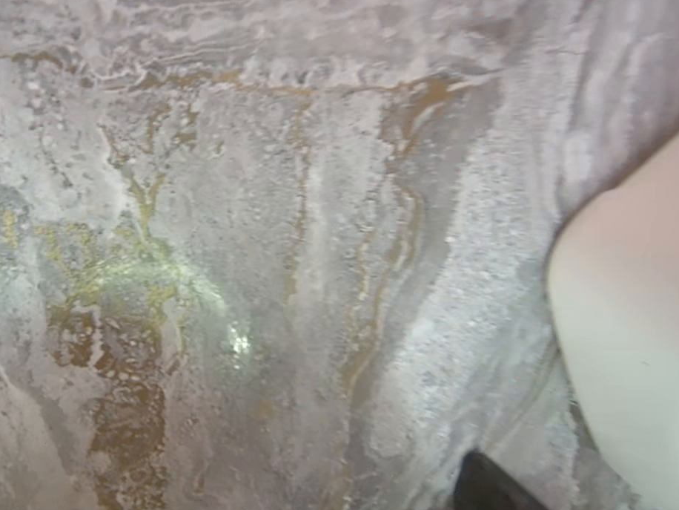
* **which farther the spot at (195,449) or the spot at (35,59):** The spot at (195,449)
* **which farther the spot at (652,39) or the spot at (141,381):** The spot at (652,39)
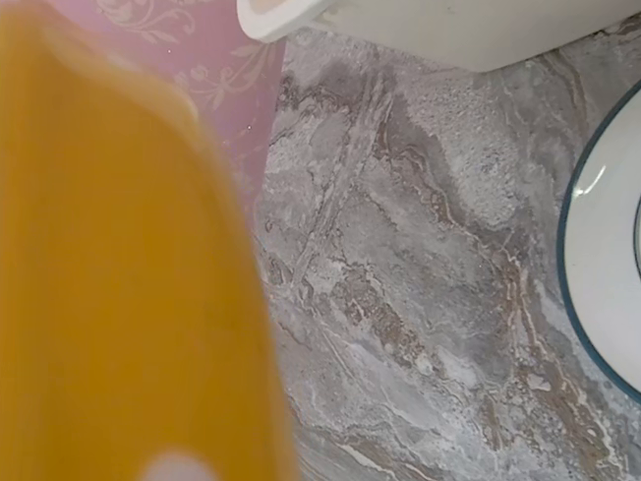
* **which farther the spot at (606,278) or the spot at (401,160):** The spot at (401,160)
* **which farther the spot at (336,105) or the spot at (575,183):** The spot at (336,105)
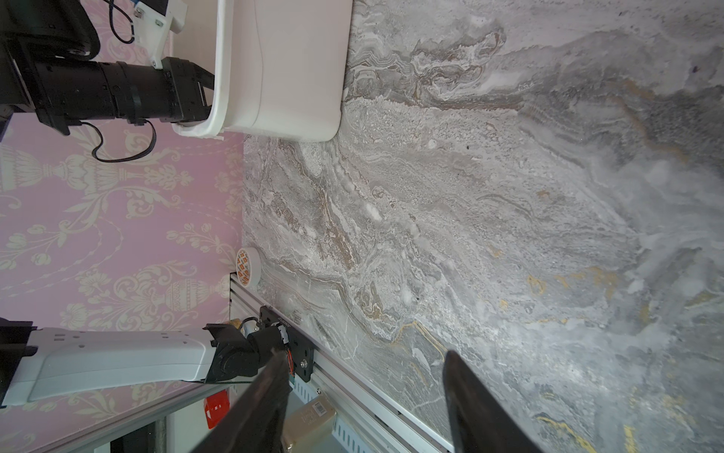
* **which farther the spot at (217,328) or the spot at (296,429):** The spot at (217,328)
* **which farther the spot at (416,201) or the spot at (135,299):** The spot at (135,299)
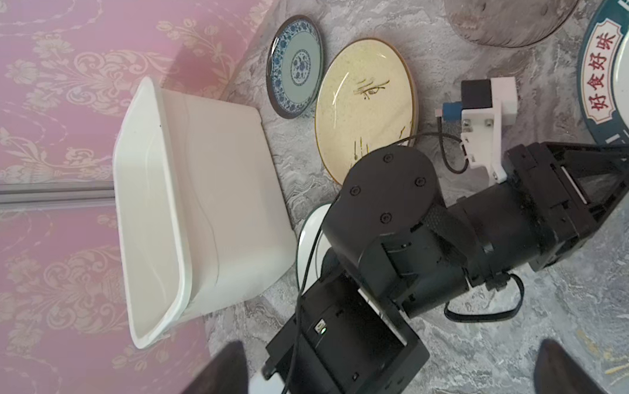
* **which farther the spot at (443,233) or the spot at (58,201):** The spot at (58,201)
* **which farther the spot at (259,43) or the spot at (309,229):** The spot at (259,43)
